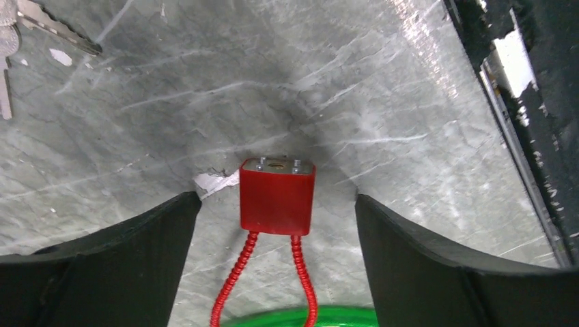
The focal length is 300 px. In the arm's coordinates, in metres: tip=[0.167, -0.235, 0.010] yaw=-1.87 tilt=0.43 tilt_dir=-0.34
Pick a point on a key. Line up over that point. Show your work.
Key: pixel (33, 16)
Where the gripper would land: (276, 199)
Error right in the image ≈ -0.091 m
Error up in the image ≈ 0.083 m
Image right, in the arm's axes = (cos(yaw), sin(yaw)) = (cos(-1.87), sin(-1.87)) = (-0.295, -0.956)
Image up, in the arm's axes = (-sin(yaw), cos(yaw)) = (0.956, -0.295)
Move = error right · image right + error up · image up = -0.091 · (-0.295, -0.956) + 0.083 · (0.956, -0.295) = (0.106, 0.063) m
New position = tip + move = (0.167, -0.235) + (0.106, 0.063) = (0.273, -0.172) m
Length of the move = √(0.106² + 0.063²) = 0.123 m
Lined up already (within 0.02 m)? 0.123 ≥ 0.02, so no
